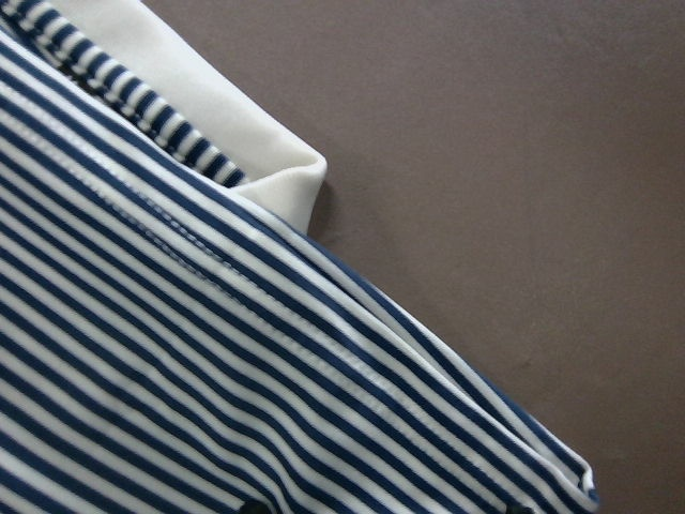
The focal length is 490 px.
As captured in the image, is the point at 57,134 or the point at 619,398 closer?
the point at 57,134

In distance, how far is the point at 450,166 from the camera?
0.529 ft

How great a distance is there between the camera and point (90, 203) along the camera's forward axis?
13.4cm

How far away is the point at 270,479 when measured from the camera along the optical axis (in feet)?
0.452

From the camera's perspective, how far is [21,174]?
5.29 inches

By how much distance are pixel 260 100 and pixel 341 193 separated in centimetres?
4.0

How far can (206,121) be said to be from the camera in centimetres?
14.8

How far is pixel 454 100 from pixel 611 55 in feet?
0.194

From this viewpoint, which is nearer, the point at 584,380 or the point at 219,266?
the point at 219,266

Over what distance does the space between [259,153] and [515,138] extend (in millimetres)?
84

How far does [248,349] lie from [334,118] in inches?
3.06

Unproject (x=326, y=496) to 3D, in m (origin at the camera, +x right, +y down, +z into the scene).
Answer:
(-0.005, 0.066, 0.136)

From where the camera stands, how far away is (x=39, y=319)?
0.136 metres

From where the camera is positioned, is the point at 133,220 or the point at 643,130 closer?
the point at 133,220

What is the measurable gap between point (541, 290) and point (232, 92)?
11.5cm

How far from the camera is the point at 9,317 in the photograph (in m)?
0.136

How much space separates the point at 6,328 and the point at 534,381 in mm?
155

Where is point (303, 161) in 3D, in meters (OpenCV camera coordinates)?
(-0.012, -0.028, 0.149)

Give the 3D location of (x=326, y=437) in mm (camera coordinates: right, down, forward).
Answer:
(-5, 50, 136)

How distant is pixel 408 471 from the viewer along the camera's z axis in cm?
13.8

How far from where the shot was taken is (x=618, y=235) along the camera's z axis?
0.163m
